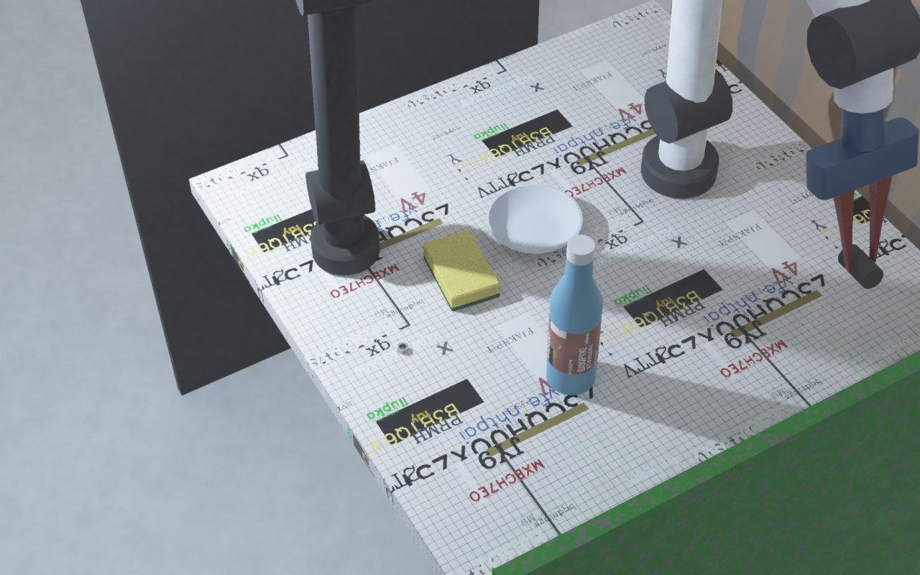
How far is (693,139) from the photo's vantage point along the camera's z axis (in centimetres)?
191.9

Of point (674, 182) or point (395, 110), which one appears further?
point (395, 110)

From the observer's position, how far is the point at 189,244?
2581mm

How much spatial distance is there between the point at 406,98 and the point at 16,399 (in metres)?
1.171

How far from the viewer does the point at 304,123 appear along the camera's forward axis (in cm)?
252.8

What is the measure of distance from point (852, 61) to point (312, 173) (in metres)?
0.672

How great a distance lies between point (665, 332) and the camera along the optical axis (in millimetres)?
1825

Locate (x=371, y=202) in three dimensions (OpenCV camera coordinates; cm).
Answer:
(-10.8, -10.4, 181.7)

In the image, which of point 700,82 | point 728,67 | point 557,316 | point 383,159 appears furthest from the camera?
point 728,67

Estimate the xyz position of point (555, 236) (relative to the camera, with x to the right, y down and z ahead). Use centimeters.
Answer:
(12.4, -6.7, 192.7)

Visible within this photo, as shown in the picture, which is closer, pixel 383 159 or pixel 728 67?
pixel 383 159

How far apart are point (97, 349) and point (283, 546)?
0.601m

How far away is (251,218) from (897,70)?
2.792 feet

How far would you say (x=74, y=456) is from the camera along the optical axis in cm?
275.8

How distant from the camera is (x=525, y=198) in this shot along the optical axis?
1961 millimetres

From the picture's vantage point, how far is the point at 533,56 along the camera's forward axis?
7.112 ft

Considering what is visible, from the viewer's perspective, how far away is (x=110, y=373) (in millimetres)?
2885
